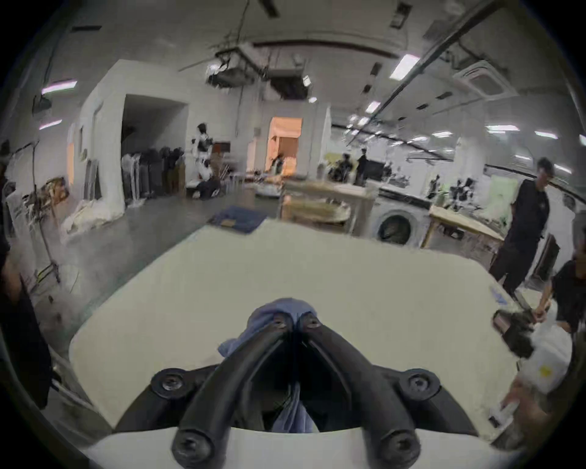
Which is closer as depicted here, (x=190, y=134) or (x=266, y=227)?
(x=266, y=227)

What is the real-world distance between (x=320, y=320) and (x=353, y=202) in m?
1.289

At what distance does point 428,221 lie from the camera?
4.304 ft

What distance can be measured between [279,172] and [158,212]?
100.50 inches

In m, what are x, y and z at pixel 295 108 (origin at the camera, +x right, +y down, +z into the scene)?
(0.070, -4.486, 5.129)

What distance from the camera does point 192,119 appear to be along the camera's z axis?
344.9cm

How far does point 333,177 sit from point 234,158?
13.808 feet

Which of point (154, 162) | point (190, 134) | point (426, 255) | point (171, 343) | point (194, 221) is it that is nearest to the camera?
point (171, 343)

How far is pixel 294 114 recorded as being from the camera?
521.9cm

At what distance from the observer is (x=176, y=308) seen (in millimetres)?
396

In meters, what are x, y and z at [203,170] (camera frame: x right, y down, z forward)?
(-1.841, -1.314, 3.093)

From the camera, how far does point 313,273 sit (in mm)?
650

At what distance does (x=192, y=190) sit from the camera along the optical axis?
123.06 inches

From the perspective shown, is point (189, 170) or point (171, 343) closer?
point (171, 343)

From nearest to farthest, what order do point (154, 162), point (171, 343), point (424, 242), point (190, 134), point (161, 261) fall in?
point (171, 343) → point (161, 261) → point (424, 242) → point (154, 162) → point (190, 134)

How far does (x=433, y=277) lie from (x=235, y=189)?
457.8cm

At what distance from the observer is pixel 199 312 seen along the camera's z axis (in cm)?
40.9

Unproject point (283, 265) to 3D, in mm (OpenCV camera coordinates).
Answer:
(-40, 118, 675)

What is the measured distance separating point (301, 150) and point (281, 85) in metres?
2.435

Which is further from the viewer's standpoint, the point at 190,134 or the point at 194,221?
the point at 190,134

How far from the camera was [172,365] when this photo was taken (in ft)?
0.826

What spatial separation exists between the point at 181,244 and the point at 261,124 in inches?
251.27

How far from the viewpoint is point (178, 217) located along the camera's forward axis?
2.488 metres
